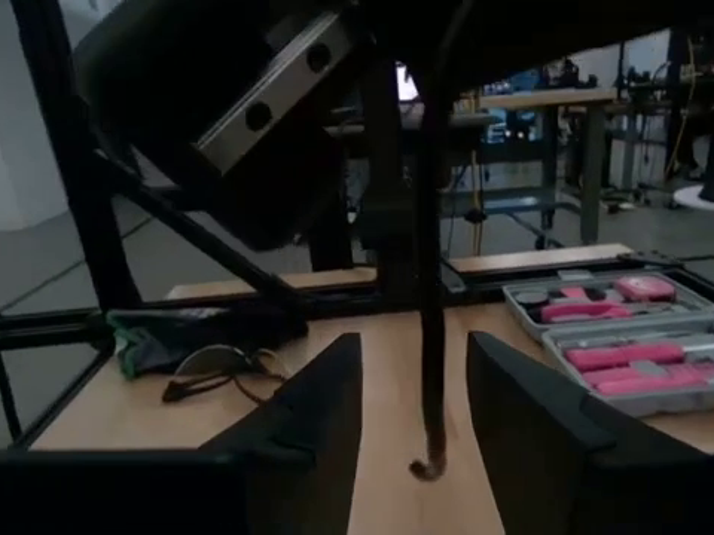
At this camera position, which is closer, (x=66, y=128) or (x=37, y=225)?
(x=66, y=128)

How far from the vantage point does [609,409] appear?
6.7 cm

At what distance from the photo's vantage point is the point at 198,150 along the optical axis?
0.340 feet

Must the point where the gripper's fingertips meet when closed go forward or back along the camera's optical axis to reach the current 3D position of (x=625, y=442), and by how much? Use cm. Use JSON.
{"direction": "back", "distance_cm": 5.1}

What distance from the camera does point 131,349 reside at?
543mm

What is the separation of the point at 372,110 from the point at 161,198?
274 millimetres

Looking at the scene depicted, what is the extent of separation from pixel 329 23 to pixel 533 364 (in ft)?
0.30

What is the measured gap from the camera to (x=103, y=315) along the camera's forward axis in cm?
62.1

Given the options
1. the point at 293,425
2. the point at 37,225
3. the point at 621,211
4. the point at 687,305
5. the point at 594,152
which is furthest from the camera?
the point at 37,225

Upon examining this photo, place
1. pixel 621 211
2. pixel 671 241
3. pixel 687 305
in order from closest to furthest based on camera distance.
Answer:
pixel 687 305 < pixel 671 241 < pixel 621 211

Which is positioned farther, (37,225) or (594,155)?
(37,225)

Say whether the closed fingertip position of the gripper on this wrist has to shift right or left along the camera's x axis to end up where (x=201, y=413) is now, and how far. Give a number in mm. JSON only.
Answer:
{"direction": "left", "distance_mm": 160}

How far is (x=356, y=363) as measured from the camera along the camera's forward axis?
89 millimetres

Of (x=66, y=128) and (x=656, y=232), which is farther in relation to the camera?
(x=656, y=232)

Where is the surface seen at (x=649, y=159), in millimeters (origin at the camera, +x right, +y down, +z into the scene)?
(2525, -931, 4094)

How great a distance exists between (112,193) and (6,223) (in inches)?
203.40

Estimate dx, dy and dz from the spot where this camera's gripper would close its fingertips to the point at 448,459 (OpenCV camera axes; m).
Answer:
(0.057, 0.129, 0.259)

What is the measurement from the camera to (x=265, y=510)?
0.04 metres

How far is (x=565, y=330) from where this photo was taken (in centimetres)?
48.8

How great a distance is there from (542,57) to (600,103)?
8.736 feet

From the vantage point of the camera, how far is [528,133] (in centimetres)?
305.3

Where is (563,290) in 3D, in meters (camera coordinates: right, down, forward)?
(0.258, 0.029, 0.597)

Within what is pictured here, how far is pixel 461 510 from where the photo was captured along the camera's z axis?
12.68 inches

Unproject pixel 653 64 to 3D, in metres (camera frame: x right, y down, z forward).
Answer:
(2.466, -1.687, 3.932)

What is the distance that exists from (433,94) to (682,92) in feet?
14.14

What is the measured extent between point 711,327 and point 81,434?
620 mm

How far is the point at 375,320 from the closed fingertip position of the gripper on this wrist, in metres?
0.51
